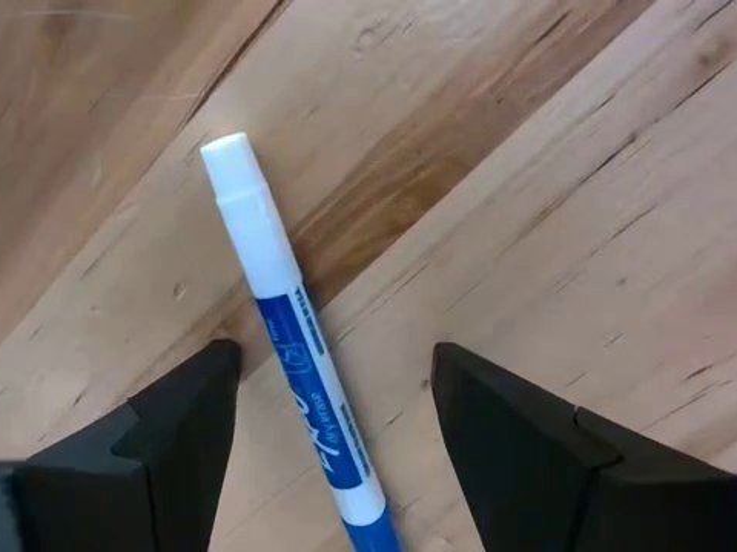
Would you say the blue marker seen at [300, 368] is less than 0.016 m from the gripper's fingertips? no
